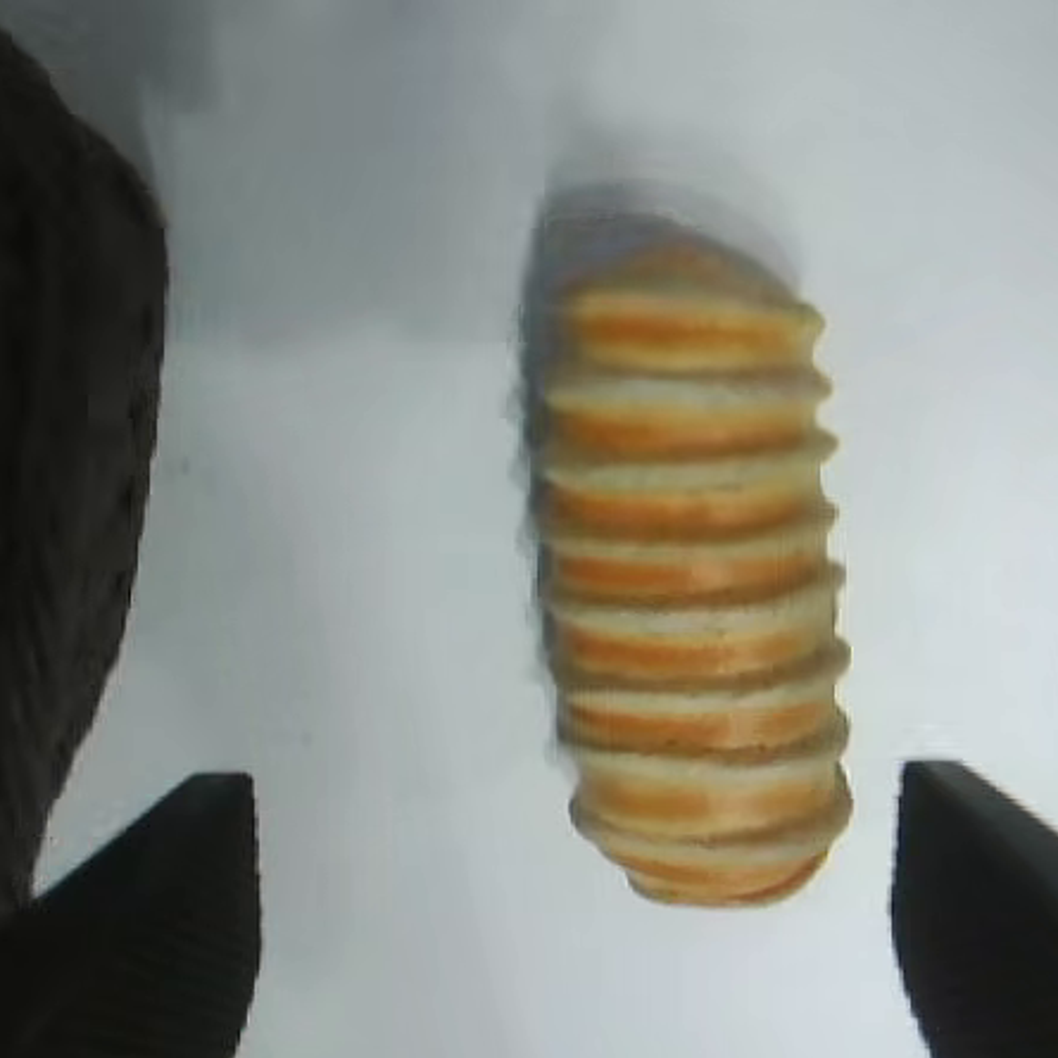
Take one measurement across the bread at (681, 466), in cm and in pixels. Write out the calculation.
Actual span ≈ 14.1 cm
Edge pixels: (664, 215), (711, 908)
Span in pixels = √((711 - 664)² + (908 - 215)²) = 695 px
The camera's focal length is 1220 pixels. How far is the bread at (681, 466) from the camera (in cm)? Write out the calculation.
Distance = focal length × actual span / span in pixels = 1220 × 14.1 / 695 = 24.8 cm
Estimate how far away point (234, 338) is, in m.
0.26
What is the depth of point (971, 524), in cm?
26.7
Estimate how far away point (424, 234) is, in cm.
25.1
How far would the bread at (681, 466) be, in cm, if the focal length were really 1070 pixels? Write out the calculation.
Distance = focal length × actual span / span in pixels = 1070 × 14.1 / 695 = 21.7 cm
